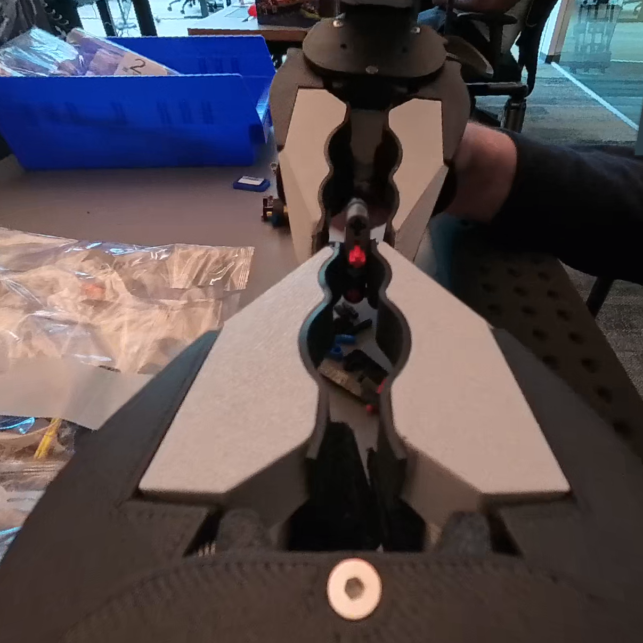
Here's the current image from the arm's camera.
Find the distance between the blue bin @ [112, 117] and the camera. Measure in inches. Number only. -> 18.4
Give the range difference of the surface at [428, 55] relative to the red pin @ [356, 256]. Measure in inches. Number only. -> 2.8
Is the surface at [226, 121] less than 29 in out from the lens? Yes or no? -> yes
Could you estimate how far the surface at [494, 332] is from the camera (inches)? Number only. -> 3.6
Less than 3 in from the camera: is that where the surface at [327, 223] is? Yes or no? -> no
